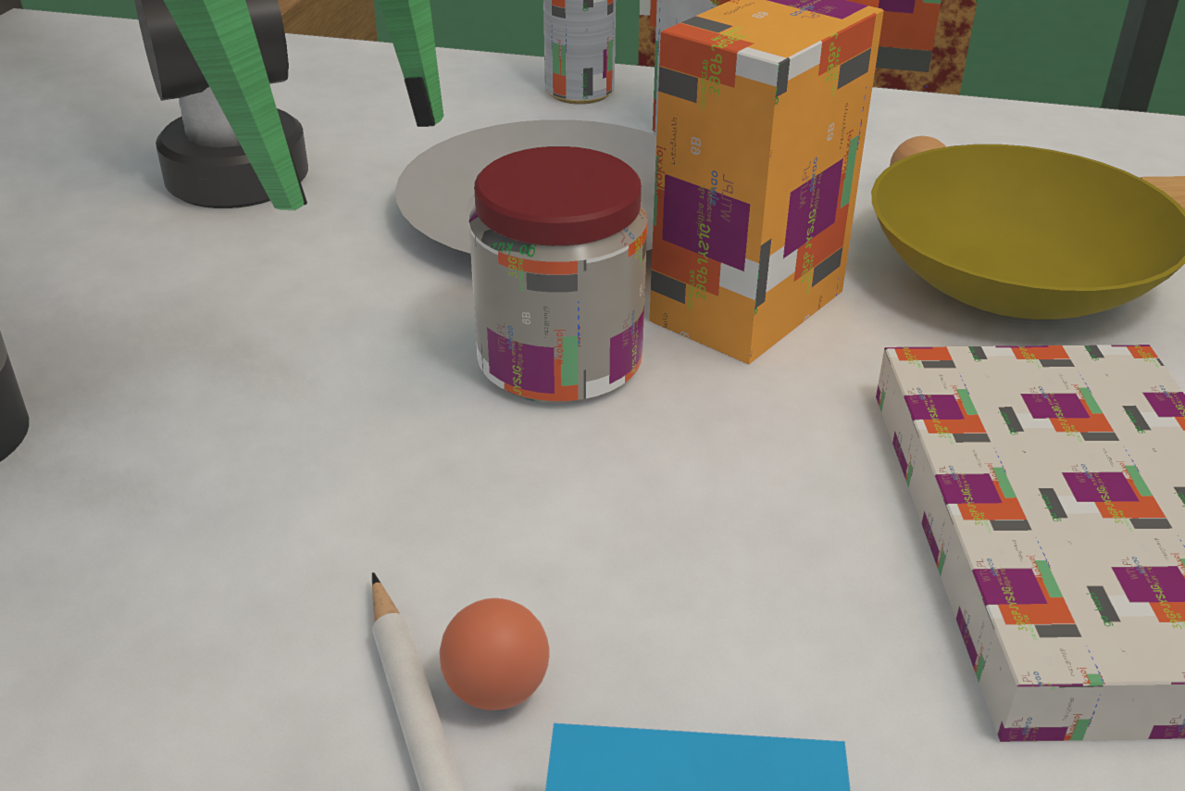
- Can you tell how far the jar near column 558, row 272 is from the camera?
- Around 56 cm.
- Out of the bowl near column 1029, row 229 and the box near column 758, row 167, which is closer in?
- The box.
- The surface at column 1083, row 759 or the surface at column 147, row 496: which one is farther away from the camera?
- The surface at column 147, row 496.
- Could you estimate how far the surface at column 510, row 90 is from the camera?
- Around 94 cm.
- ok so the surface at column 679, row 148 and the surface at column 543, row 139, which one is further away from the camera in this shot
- The surface at column 543, row 139.
